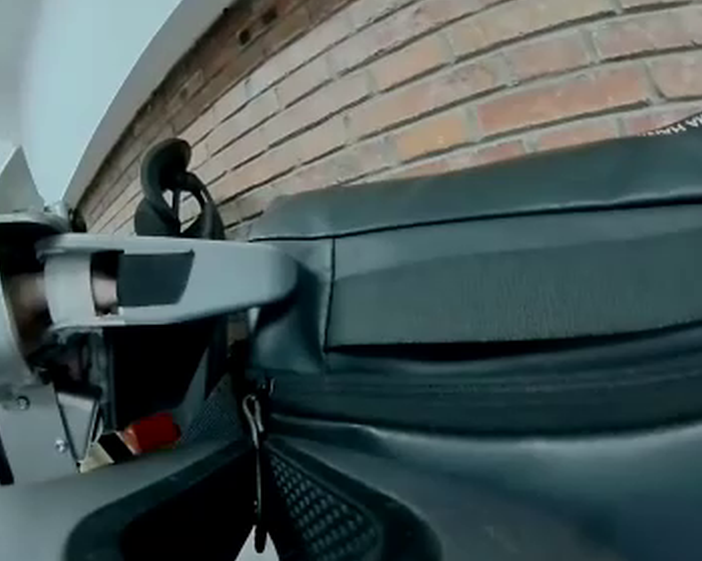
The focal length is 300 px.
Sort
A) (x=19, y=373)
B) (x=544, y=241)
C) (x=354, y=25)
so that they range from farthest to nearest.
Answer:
(x=354, y=25)
(x=544, y=241)
(x=19, y=373)

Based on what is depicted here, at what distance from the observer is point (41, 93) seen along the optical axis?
0.87 metres

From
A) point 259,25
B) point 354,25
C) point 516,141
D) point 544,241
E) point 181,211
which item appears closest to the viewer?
point 544,241

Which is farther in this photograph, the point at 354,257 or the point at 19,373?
the point at 354,257

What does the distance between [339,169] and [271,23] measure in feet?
1.09

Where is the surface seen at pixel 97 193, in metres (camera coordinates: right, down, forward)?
(-1.125, -0.422, 1.031)

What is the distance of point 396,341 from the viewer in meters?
0.12

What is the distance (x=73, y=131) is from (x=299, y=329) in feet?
4.18

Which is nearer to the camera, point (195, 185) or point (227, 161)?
point (195, 185)

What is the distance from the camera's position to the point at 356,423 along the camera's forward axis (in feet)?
0.37

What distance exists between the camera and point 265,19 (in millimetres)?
470

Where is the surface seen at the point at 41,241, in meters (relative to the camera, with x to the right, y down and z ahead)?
(-0.104, -0.015, 0.068)

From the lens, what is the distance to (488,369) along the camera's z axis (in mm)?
113

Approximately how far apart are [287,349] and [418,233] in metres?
0.07

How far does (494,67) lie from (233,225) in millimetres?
569

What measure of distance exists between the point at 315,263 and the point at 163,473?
98mm

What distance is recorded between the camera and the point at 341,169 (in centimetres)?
49.5

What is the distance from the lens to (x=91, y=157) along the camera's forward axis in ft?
2.53

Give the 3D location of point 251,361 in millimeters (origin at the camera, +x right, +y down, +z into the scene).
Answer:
(-43, 36, 125)

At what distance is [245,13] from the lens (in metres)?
0.48

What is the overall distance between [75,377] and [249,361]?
0.09 metres

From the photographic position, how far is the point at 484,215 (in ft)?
0.41

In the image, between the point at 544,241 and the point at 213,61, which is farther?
the point at 213,61
